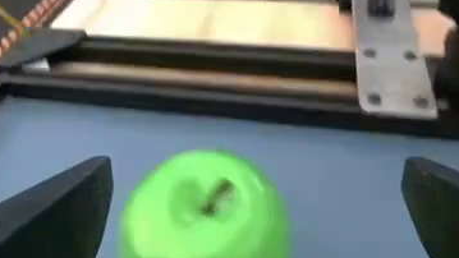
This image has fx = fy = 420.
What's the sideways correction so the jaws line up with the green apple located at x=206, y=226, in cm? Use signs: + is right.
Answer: -1.5
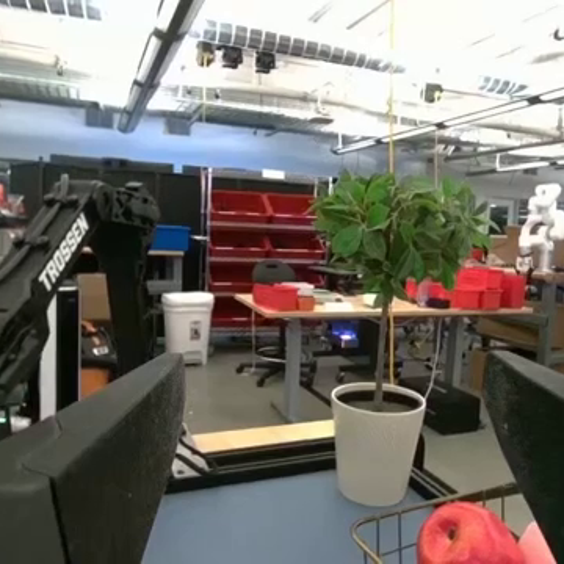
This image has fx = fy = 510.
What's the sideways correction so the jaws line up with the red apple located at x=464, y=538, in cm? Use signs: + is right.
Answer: +13.0
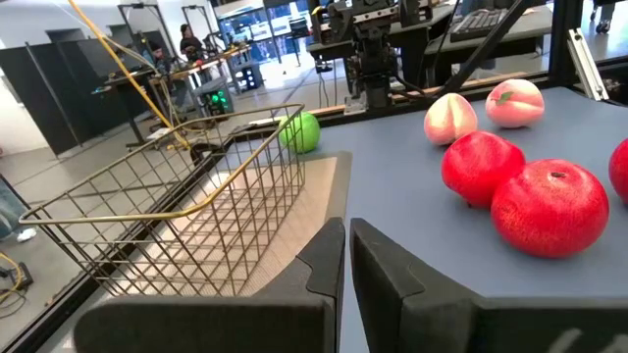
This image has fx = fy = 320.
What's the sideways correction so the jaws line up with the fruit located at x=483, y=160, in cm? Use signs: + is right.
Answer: +15.7
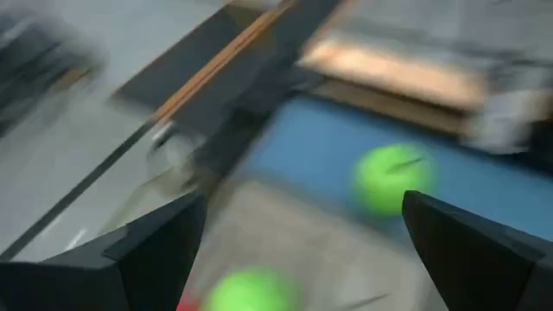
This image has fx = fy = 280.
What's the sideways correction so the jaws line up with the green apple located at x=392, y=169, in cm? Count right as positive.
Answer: +11.2
